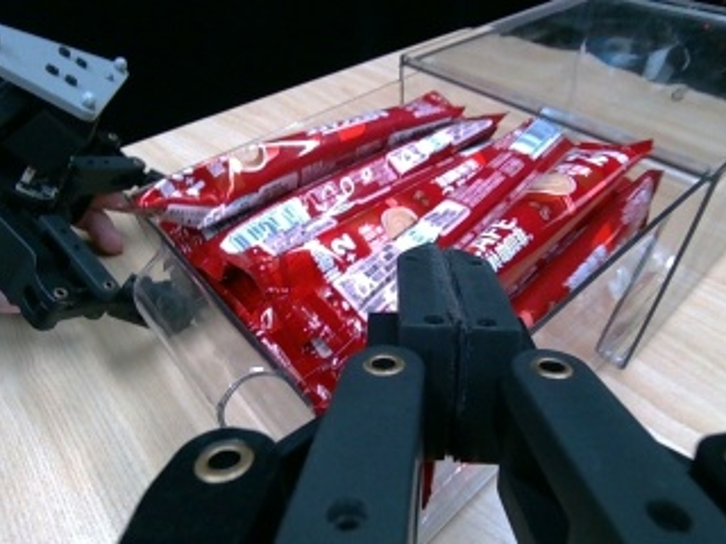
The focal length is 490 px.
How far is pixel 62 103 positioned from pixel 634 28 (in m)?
0.344

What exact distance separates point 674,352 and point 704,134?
16.9 cm

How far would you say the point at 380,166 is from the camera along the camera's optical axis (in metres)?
0.204

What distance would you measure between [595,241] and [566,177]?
0.025 metres

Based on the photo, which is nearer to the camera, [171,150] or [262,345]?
[262,345]

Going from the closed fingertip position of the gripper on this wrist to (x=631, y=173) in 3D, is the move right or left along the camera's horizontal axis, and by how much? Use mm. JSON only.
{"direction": "right", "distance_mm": 84}

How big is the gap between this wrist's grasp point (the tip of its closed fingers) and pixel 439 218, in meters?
0.053

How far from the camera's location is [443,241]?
6.00 inches

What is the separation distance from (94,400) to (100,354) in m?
0.029

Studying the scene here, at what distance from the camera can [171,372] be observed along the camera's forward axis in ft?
0.857

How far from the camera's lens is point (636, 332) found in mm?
219

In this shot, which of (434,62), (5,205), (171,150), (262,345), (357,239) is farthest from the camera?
(171,150)

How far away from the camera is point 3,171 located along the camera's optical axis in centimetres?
23.0

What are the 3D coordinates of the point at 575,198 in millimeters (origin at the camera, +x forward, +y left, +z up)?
(159, -71, 25)

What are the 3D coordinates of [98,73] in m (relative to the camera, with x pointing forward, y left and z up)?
(0.235, 0.121, 0.092)

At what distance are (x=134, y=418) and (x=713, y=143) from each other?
382 mm

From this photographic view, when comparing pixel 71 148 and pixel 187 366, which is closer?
pixel 187 366

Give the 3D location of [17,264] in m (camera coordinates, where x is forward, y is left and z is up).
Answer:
(0.219, 0.146, 0.003)

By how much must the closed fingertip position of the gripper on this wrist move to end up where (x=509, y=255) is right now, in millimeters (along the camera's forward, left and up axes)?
(28, -25, 13)

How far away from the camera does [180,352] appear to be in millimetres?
148

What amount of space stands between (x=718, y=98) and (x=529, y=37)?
0.418ft

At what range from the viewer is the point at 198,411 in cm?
24.2

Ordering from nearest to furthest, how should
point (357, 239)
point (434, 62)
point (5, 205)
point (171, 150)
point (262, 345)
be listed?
point (262, 345), point (357, 239), point (5, 205), point (434, 62), point (171, 150)

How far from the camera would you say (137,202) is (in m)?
0.173

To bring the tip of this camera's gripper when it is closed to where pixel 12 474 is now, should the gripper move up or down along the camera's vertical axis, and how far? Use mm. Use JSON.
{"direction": "down", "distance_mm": 82}

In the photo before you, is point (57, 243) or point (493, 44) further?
point (493, 44)

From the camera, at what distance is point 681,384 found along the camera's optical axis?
0.740 ft
